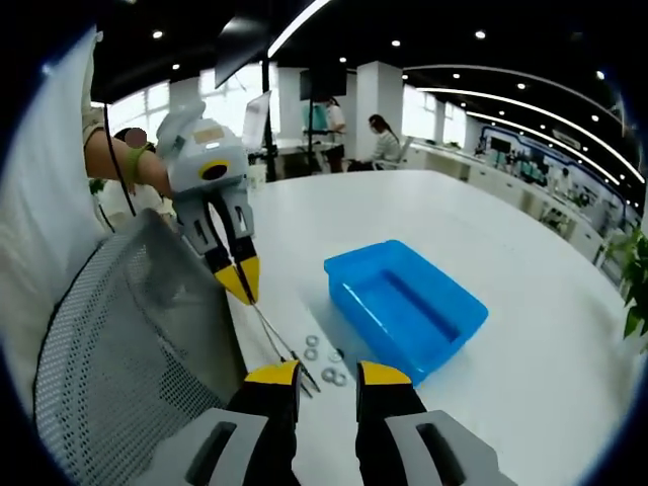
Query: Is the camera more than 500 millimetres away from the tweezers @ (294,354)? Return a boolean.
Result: false
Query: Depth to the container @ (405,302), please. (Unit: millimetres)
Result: Maybe 263 millimetres.
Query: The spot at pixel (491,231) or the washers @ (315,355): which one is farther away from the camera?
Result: The spot at pixel (491,231) is further away.
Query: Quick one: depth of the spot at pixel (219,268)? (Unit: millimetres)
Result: I'd estimate 189 millimetres.
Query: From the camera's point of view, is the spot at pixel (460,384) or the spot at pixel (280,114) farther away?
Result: Looks like the spot at pixel (280,114).
